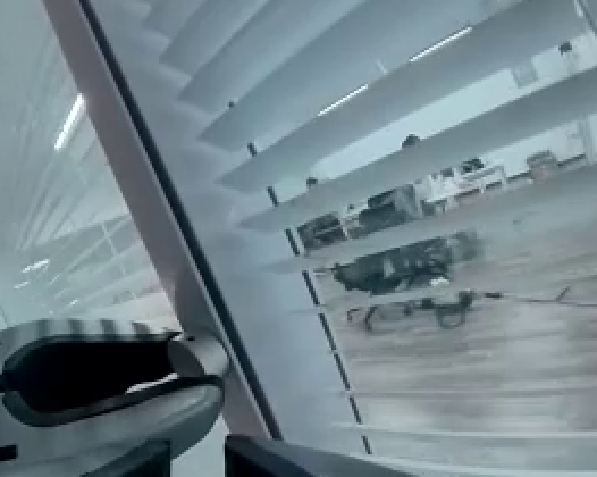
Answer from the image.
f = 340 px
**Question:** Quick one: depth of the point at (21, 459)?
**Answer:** 8.1 centimetres.

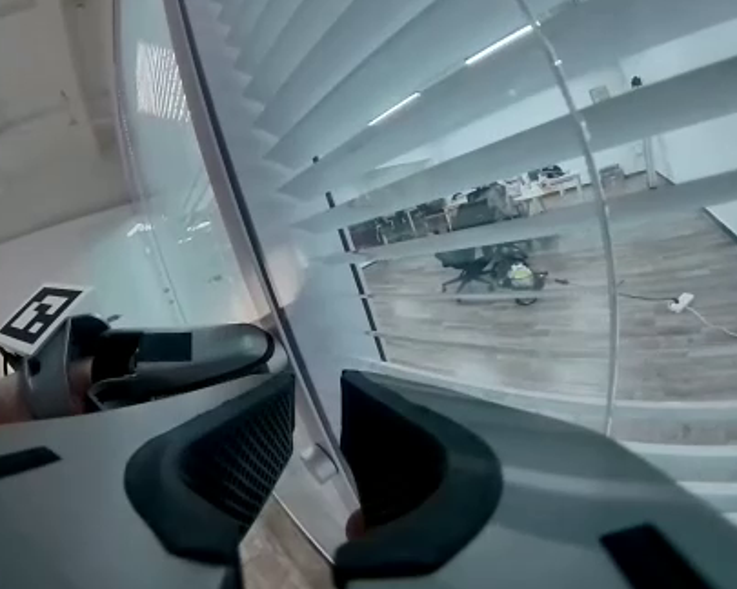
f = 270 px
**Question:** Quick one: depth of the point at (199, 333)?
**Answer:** 15.2 centimetres.

